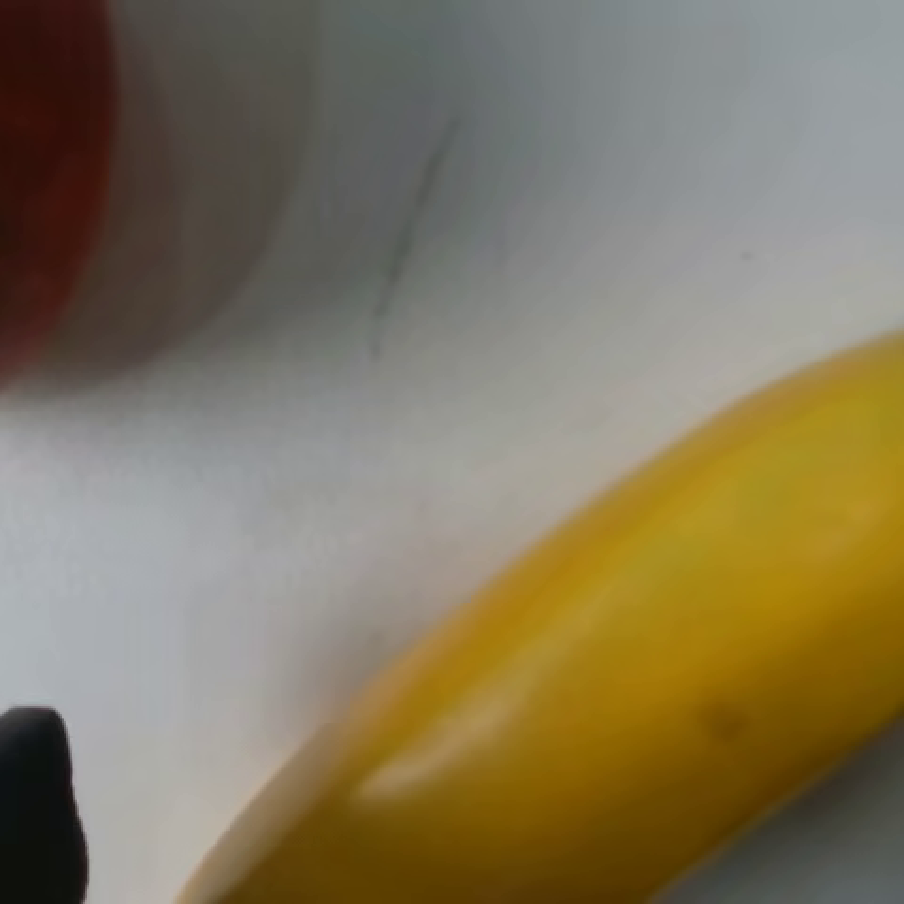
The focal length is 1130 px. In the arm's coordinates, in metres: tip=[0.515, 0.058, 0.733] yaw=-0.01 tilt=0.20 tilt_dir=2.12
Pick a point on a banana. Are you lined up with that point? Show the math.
Banana: pixel (673, 667)
Spot straight below the gripper: (512, 751)
Gap right in the image ≈ 0.016 m
Gap up in the image ≈ 0.013 m
Image right, in the arm's axes = (cos(yaw), sin(yaw)) = (cos(-0.01), sin(-0.01)) = (1.000, -0.010)
Image up, in the arm's axes = (-sin(yaw), cos(yaw)) = (0.010, 1.000)
Move = gap right × image right + gap up × image up = 0.016 × (1.000, -0.010) + 0.013 × (0.010, 1.000) = (0.016, 0.013) m
New position = tip + move = (0.515, 0.058) + (0.016, 0.013) = (0.531, 0.071) m
Distance to move = √(0.016² + 0.013²) = 0.021 m
Lined up (within 0.02 m)? 0.021 ≥ 0.02, so no
